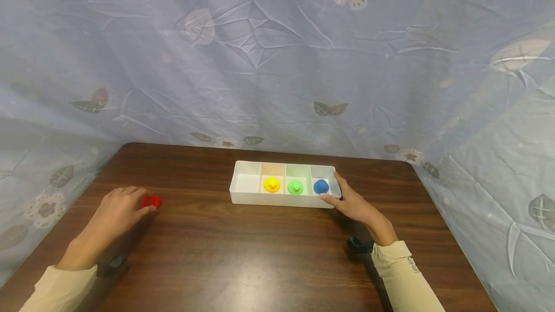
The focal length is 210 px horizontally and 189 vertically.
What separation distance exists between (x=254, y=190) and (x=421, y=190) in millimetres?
539

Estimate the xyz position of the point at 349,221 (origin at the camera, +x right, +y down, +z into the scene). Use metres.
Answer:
(0.191, 0.198, 0.559)

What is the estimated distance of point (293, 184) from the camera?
0.602 meters

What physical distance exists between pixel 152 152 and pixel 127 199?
0.308 metres

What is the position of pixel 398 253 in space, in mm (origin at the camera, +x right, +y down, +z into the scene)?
(230, 208, 399)

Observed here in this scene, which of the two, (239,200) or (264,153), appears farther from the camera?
(264,153)

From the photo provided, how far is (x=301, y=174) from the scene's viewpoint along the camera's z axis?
64.3 centimetres

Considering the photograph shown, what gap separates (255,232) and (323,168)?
0.911ft

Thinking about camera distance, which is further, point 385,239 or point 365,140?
point 365,140

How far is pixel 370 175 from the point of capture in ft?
2.286

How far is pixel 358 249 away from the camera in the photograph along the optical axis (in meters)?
0.443

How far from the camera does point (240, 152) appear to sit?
2.463 feet

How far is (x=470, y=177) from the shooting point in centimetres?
52.3

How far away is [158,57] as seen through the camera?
0.453m

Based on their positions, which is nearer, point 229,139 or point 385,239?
point 385,239

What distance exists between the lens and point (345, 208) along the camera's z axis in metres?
0.486

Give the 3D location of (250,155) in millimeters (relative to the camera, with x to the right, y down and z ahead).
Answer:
(-96, -2, 752)

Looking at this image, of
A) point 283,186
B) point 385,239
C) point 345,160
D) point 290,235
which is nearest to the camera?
point 385,239

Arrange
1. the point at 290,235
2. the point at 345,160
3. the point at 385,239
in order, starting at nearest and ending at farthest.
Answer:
the point at 385,239, the point at 290,235, the point at 345,160

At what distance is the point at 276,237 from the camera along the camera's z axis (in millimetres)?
513

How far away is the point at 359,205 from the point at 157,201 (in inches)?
19.83

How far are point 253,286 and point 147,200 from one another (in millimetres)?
344

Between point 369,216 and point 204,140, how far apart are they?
0.543m
